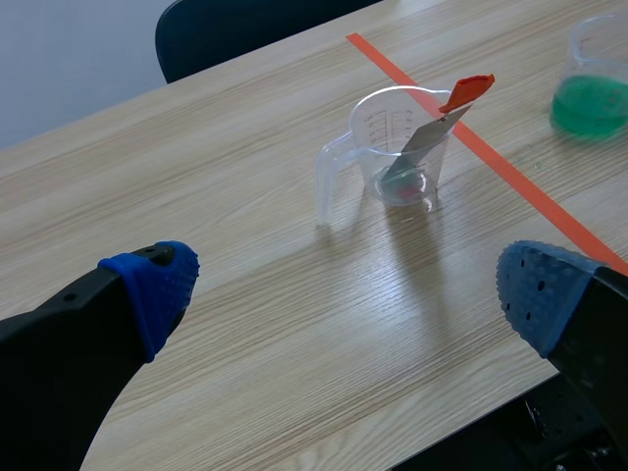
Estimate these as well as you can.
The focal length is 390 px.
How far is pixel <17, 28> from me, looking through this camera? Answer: 0.644 m
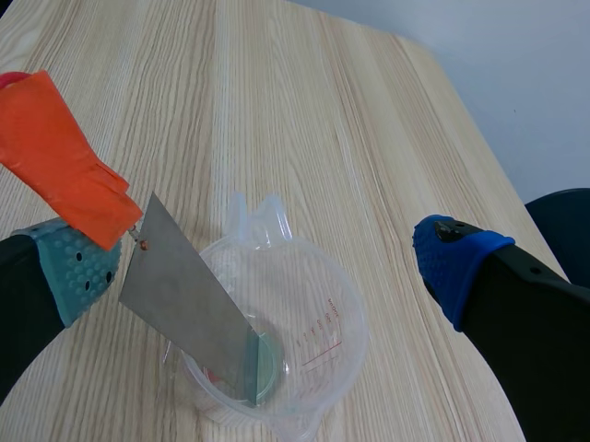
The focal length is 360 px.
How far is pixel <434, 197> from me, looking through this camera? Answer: 0.407 m
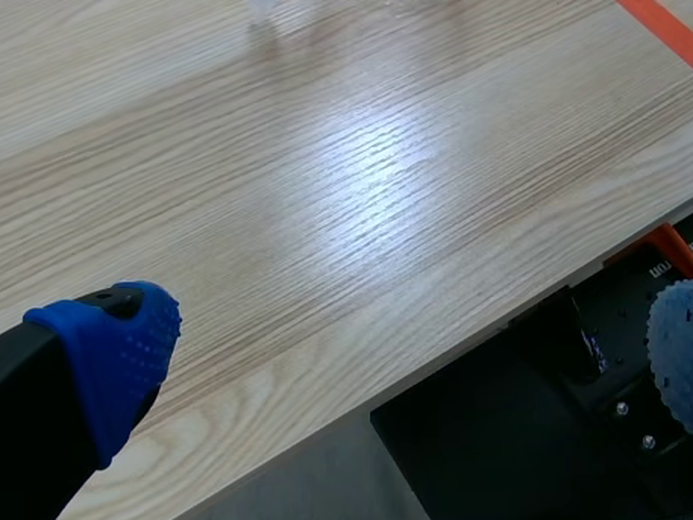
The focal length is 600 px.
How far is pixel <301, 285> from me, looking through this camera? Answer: 0.273 m
